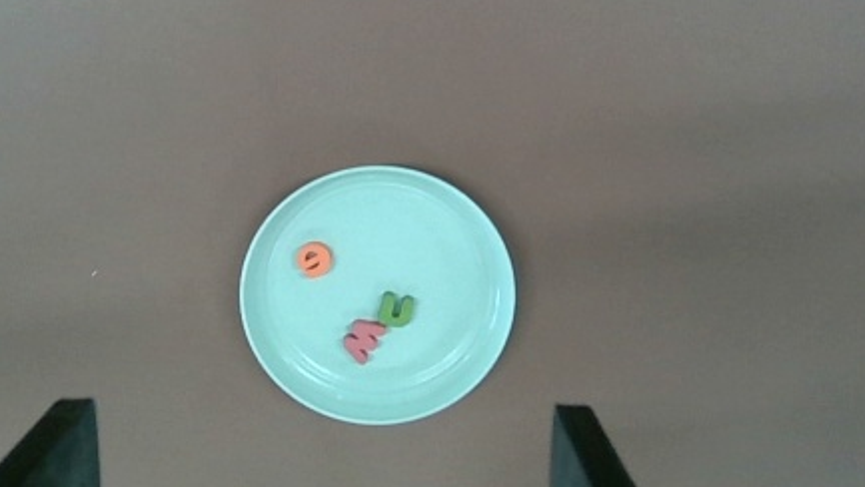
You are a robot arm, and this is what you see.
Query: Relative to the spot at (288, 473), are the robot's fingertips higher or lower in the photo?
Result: The robot's fingertips are higher in the photo.
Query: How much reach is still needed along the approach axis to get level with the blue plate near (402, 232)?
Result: 0.399m in the pointing direction.
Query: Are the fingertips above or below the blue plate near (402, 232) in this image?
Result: The fingertips appear below the blue plate near (402, 232) in the image.
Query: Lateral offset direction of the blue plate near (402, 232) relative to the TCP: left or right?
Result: The blue plate near (402, 232)? right.
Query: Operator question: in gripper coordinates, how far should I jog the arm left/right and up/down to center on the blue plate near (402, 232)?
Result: You'd move 0.029m to the right and 0.054m down.
